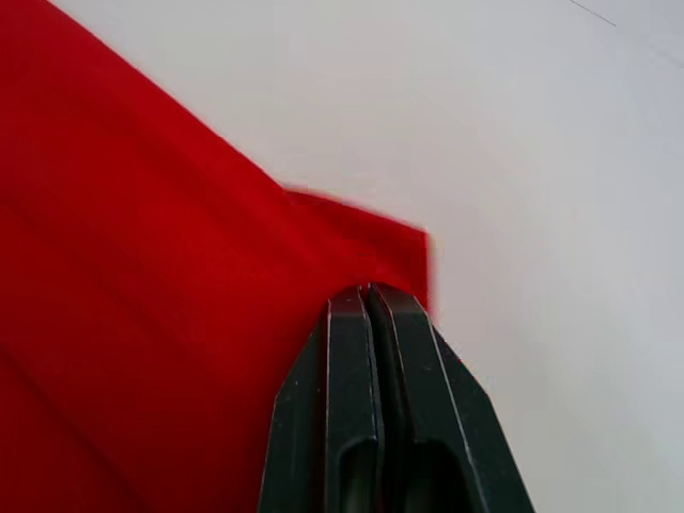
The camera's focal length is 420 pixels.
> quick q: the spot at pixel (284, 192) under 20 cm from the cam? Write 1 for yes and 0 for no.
1
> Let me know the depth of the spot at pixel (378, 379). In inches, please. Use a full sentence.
The spot at pixel (378, 379) has a depth from the camera of 2.6 in.
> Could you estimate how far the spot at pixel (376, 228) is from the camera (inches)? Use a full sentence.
The estimated depth of the spot at pixel (376, 228) from the camera is 4.3 in.
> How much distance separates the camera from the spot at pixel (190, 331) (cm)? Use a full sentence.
Relative to the camera, the spot at pixel (190, 331) sits at a depth of 8.6 cm.
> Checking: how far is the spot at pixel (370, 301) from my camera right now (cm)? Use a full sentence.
The z-distance from the camera to the spot at pixel (370, 301) is 8.1 cm.
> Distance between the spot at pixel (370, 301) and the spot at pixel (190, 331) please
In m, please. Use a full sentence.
Taking depth into account, the spot at pixel (370, 301) and the spot at pixel (190, 331) are 0.037 m apart.
